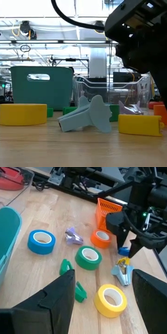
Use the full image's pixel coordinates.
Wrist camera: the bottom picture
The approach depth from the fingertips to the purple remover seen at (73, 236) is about 31.8 centimeters.
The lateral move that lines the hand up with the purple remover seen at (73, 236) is 5.0 centimeters left.
